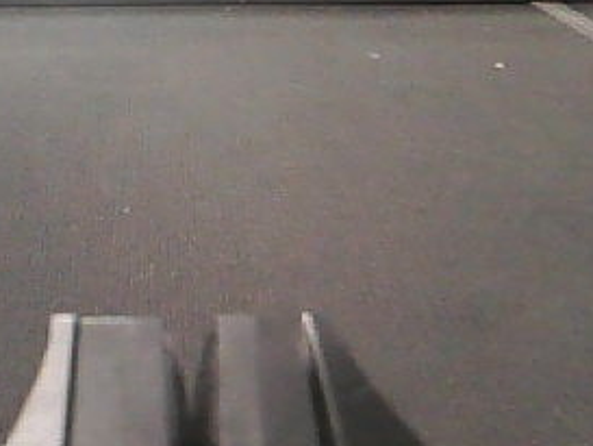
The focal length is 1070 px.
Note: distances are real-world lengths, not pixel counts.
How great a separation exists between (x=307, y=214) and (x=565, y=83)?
29.9 cm

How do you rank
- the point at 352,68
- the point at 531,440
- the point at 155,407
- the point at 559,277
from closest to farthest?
1. the point at 155,407
2. the point at 531,440
3. the point at 559,277
4. the point at 352,68

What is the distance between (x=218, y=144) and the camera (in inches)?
25.60

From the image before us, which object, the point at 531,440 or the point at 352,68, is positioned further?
the point at 352,68

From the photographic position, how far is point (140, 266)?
0.51 metres

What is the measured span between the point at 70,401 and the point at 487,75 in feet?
2.39

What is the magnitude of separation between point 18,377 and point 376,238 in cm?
20.0

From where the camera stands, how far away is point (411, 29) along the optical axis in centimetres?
90.4

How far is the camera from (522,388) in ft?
1.42

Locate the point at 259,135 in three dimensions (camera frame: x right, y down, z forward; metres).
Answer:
(-0.023, -0.054, 0.668)

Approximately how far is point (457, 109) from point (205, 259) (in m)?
0.28

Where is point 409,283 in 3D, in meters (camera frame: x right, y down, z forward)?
(0.051, 0.027, 0.503)

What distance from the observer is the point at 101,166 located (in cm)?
61.6

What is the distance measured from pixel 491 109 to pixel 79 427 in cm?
65.6

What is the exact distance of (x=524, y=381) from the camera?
1.435 ft

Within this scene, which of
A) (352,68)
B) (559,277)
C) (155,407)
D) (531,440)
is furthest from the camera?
(352,68)

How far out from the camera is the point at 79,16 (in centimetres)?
92.4

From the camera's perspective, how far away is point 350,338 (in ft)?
1.50

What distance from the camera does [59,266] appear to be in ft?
1.65

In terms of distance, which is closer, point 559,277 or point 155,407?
point 155,407

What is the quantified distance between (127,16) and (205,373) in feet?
2.81

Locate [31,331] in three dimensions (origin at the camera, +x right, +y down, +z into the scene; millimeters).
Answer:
(-111, 46, 449)
